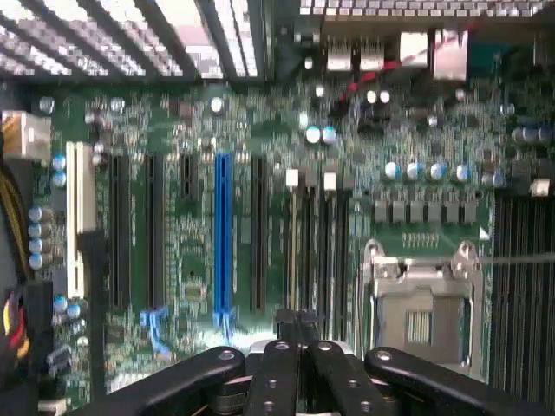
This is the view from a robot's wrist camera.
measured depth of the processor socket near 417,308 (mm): 201
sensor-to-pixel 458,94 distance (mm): 190
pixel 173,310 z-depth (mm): 204
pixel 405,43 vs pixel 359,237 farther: pixel 359,237
